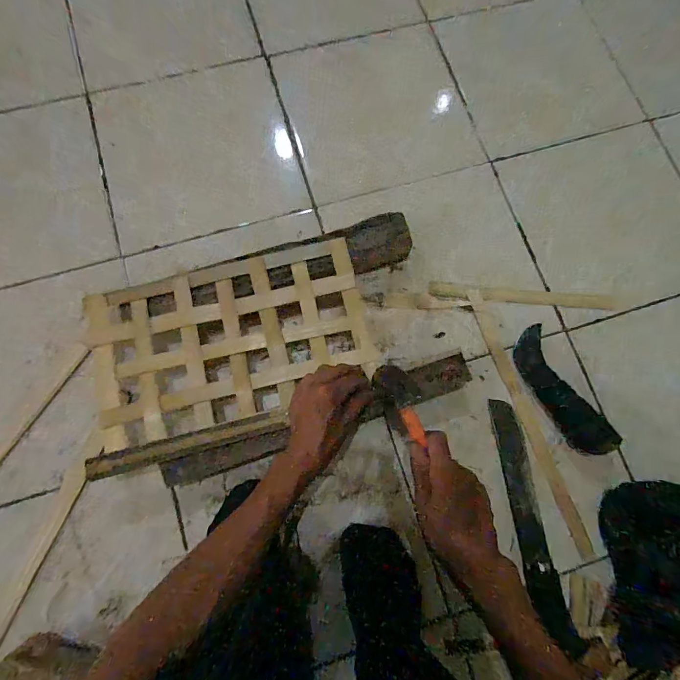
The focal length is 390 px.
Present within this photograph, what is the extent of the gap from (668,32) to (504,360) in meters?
0.668

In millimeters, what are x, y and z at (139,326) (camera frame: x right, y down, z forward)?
(-254, -17, 488)

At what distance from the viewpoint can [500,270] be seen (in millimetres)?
592

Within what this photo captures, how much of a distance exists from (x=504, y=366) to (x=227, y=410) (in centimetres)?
38.7

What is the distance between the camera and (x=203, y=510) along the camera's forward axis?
49.9cm

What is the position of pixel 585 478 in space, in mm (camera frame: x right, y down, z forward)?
(327, 184, 514)

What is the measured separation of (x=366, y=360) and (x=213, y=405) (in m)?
0.199

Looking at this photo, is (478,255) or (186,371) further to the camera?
(478,255)

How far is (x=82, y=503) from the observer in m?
0.489

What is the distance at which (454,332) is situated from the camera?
0.565 metres

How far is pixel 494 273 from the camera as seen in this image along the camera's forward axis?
0.591 metres

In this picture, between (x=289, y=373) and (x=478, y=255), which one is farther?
(x=478, y=255)

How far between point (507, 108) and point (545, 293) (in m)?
0.327

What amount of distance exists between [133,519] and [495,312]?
1.870 ft

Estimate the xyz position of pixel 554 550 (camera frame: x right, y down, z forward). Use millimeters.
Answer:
(276, 271, 497)

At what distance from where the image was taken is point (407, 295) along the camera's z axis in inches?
22.52

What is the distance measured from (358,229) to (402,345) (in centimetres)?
17.5

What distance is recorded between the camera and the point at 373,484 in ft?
1.690

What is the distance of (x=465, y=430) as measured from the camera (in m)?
0.535

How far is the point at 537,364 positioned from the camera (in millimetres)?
554

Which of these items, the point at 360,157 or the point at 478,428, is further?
the point at 360,157
